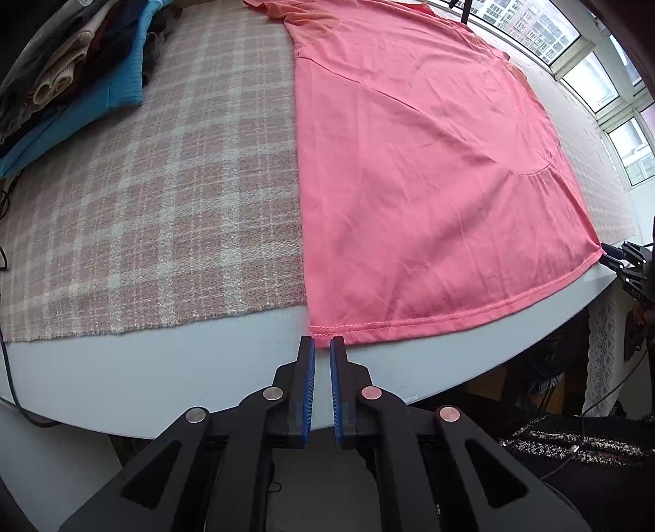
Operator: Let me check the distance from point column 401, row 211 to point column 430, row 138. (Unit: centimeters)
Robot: 8.9
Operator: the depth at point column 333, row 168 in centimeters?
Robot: 17.6
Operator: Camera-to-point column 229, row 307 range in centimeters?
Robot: 15.5
